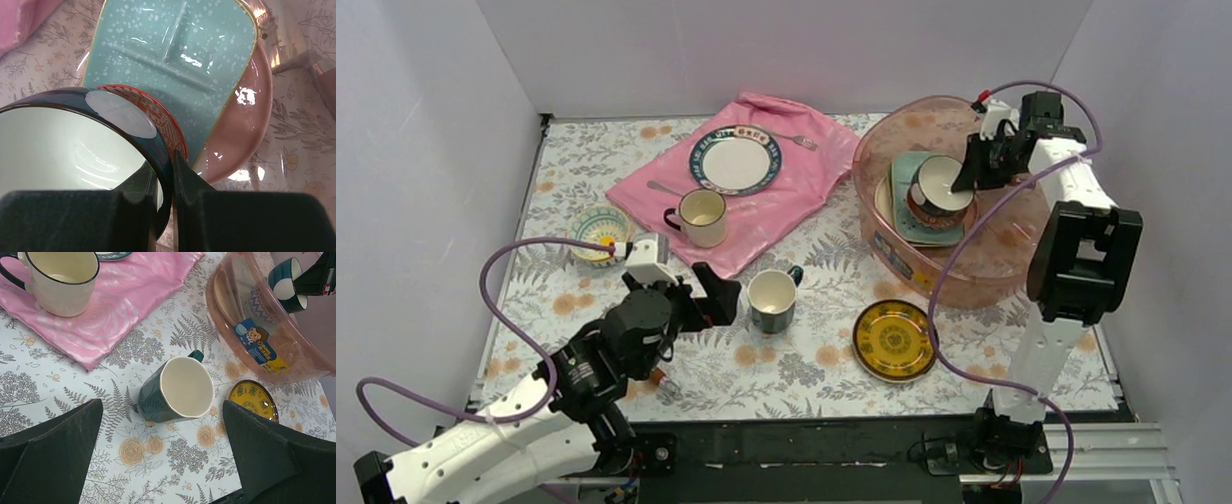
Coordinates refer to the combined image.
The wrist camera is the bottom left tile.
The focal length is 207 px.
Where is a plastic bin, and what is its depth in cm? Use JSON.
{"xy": [294, 356], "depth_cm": 38.8}
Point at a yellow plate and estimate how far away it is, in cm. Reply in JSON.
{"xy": [252, 399], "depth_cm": 45.9}
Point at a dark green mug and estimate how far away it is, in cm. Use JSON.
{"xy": [184, 388], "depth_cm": 27.5}
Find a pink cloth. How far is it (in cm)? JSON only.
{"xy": [126, 299], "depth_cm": 37.9}
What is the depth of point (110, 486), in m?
0.290
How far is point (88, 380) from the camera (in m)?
0.320
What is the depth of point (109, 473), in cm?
29.4
